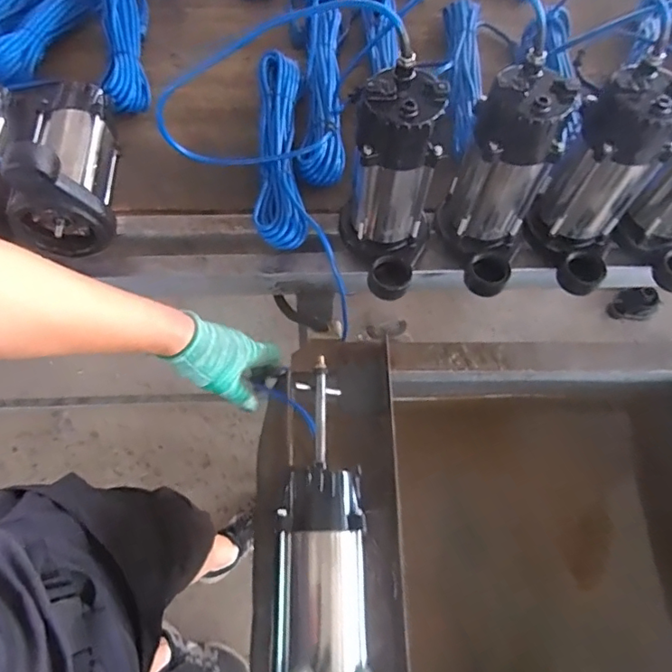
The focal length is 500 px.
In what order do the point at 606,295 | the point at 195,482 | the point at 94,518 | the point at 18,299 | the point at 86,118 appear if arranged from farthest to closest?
the point at 606,295 > the point at 195,482 > the point at 86,118 > the point at 94,518 > the point at 18,299

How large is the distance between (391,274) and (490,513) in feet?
1.308

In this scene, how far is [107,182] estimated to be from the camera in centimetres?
69.2

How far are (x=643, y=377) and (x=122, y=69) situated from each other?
34.04 inches

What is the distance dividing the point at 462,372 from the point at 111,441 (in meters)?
1.051

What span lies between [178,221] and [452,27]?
58.3cm

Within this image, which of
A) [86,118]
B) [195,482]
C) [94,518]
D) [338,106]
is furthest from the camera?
[195,482]

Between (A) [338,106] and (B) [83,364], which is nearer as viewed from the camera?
(A) [338,106]

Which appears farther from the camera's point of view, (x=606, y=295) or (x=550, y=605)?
(x=606, y=295)

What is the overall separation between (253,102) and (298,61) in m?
0.122

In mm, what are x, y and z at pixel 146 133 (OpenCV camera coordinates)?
(-298, -320, 795)

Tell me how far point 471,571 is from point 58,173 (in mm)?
758

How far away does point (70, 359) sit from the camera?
4.629 feet

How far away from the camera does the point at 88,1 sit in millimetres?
854

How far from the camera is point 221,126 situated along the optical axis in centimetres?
79.8

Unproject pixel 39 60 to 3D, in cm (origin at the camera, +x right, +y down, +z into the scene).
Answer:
(-47.8, -44.3, 81.3)

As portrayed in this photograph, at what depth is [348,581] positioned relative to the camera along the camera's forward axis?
0.459 metres

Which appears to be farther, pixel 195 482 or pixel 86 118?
pixel 195 482

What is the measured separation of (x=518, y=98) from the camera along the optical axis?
0.525m

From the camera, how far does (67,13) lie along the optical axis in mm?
845

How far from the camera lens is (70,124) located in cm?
67.5

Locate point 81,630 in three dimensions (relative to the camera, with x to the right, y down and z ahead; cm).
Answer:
(-18.3, 21.2, 36.3)

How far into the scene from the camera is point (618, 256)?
2.288ft
